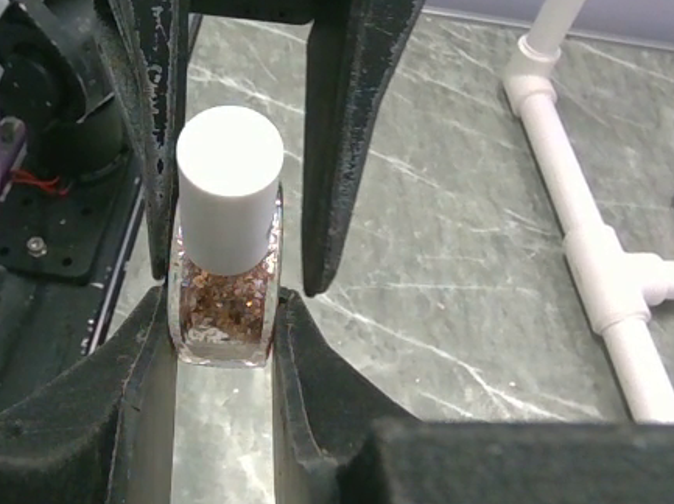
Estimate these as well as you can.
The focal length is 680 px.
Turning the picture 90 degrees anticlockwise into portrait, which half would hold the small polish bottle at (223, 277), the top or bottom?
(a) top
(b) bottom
(b) bottom
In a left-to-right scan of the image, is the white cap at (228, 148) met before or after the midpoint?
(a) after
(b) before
(b) before
